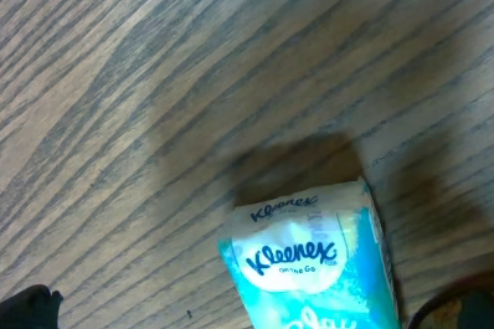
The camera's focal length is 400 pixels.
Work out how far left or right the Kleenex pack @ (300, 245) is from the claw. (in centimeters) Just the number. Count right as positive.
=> +1.0
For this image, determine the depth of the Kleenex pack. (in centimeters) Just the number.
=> 12.8
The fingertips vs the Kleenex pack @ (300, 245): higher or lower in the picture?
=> lower
